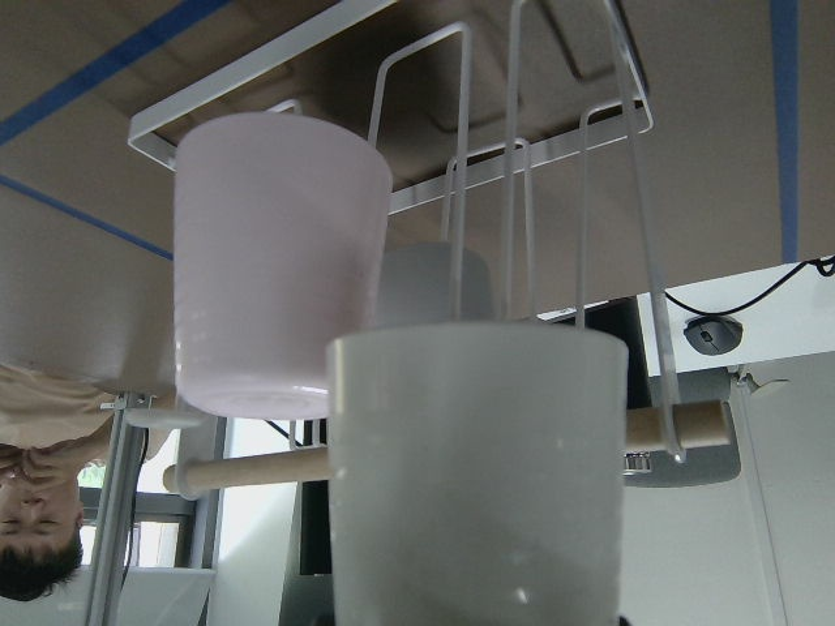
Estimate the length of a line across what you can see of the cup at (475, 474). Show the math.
True size ≈ 5.7 cm
Endpoints: (334, 474), (620, 474)
Size in the image = 620 - 334 = 286 px
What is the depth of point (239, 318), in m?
0.169
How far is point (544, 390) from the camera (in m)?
0.109
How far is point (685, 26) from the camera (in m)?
0.252
